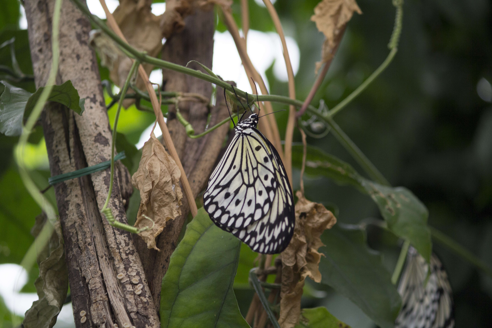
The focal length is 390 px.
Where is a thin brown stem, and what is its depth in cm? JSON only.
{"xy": [256, 77], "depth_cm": 22.2}
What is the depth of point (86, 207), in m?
0.18
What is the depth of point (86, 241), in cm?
17.8
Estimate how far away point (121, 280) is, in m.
0.17
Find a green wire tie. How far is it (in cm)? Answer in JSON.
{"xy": [84, 170], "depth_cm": 18.4}
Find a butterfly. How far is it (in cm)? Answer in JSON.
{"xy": [252, 192], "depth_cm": 17.9}
